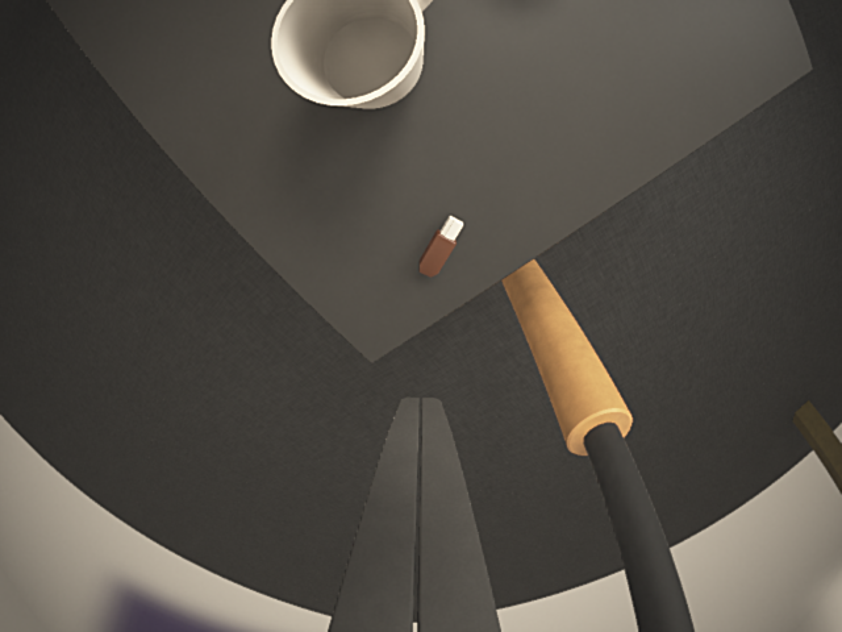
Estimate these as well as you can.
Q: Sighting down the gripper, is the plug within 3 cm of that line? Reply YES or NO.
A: YES
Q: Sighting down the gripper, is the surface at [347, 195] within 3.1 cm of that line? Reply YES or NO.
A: NO
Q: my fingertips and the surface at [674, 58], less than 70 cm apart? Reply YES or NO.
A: YES
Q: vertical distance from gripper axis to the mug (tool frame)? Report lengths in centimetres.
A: Move 16.1 cm up.
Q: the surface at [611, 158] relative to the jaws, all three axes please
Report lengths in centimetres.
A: It's 15.0 cm to the right, 8.8 cm up and 16.8 cm forward.
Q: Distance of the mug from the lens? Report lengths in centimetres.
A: Looks like 19.7 cm.
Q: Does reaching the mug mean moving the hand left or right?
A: Left.
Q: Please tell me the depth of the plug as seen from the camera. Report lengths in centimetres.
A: I'd estimate 27.1 cm.
